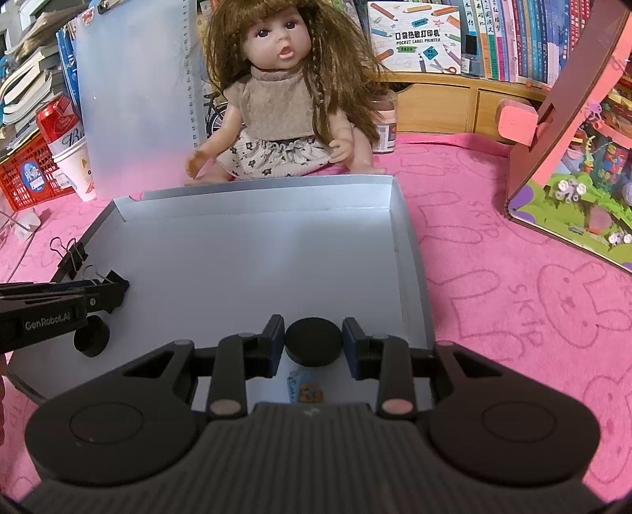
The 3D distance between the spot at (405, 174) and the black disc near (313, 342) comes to 9 inches.
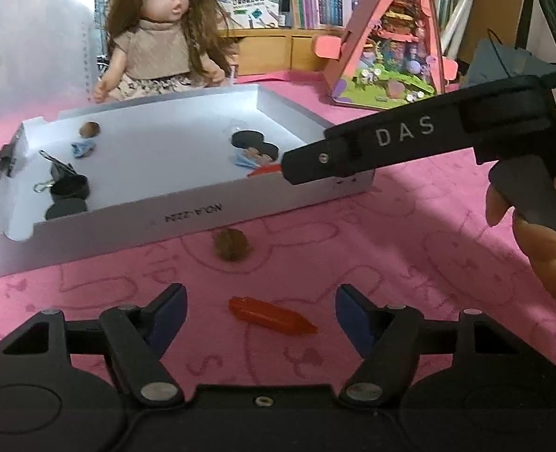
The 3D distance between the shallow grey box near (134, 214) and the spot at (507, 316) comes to 9 inches.
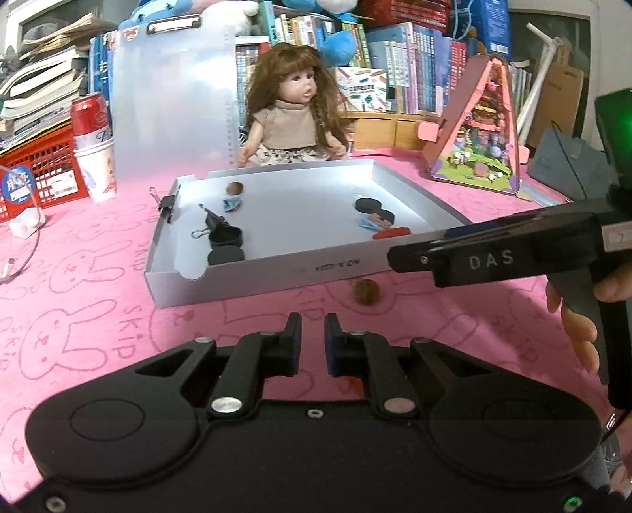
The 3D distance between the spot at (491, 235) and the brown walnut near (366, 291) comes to 4 inches.
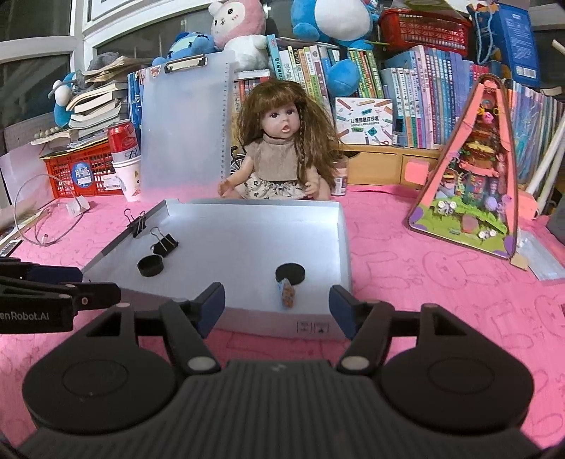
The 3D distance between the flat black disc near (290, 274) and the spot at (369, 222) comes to 7 inches.
